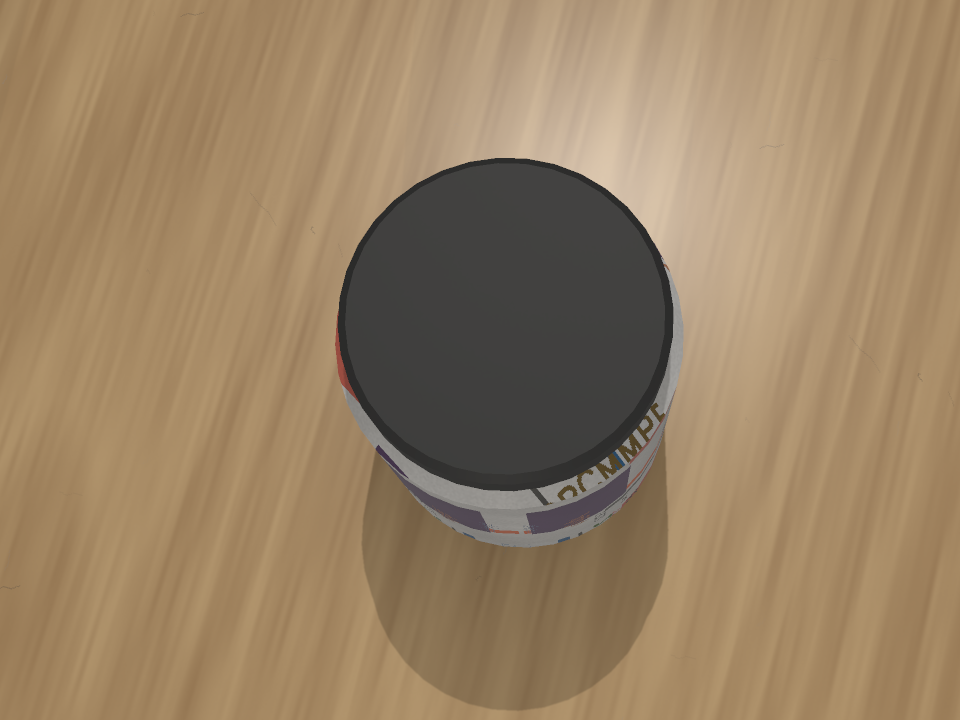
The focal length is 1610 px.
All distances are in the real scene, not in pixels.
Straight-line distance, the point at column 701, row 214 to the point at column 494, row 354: 15cm.
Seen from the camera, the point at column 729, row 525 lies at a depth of 46cm.
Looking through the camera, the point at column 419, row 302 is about 36cm away.
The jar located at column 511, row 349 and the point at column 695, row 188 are 15cm apart.
